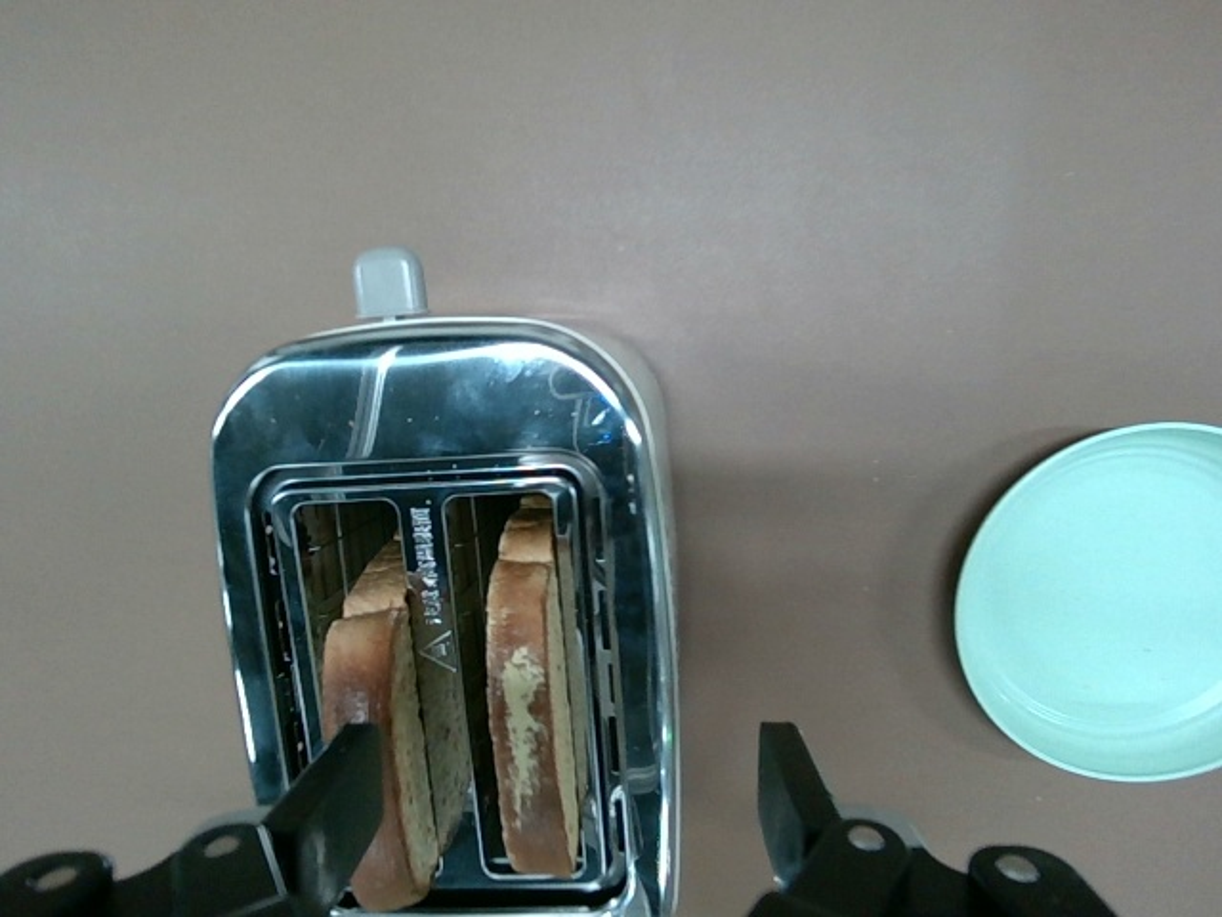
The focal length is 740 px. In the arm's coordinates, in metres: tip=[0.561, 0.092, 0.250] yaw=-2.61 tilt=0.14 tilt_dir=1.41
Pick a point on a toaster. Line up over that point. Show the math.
Toaster: pixel (443, 614)
Spot straight below the gripper: (606, 609)
Error right in the picture ≈ -0.055 m
Error up in the picture ≈ -0.003 m
Picture right, in the arm's axes = (cos(yaw), sin(yaw)) = (cos(-2.61), sin(-2.61)) = (-0.862, -0.507)
Picture up, in the arm's axes = (-sin(yaw), cos(yaw)) = (0.507, -0.862)
Move = error right × picture right + error up × picture up = -0.055 × (-0.862, -0.507) + (-0.003) × (0.507, -0.862) = (0.046, 0.030) m
Goal = tip + move = (0.561, 0.092) + (0.046, 0.030) = (0.607, 0.122) m
Distance to move = √(0.046² + 0.030²) = 0.055 m
Lined up already (within 0.02 m)? 0.055 ≥ 0.02, so no
